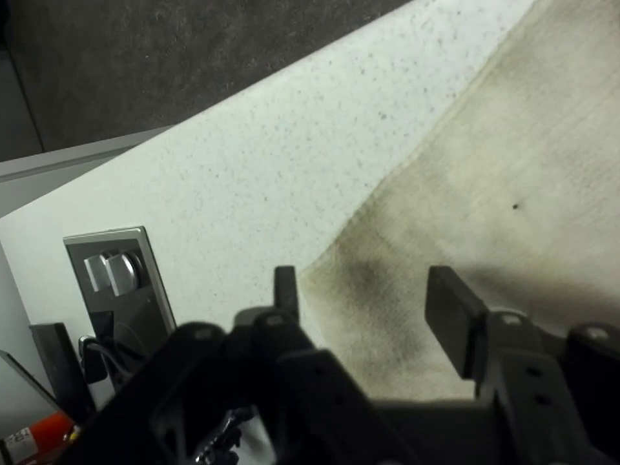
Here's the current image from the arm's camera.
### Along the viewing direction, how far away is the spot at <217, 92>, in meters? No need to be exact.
roughly 1.88 meters

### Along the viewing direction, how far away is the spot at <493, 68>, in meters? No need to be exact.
roughly 0.17 meters

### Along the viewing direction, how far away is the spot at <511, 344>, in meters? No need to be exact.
roughly 0.11 meters

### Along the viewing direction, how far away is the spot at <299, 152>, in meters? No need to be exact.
roughly 0.25 meters

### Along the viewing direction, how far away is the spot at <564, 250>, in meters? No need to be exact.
roughly 0.17 meters

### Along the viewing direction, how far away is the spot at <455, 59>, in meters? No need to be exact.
roughly 0.18 meters

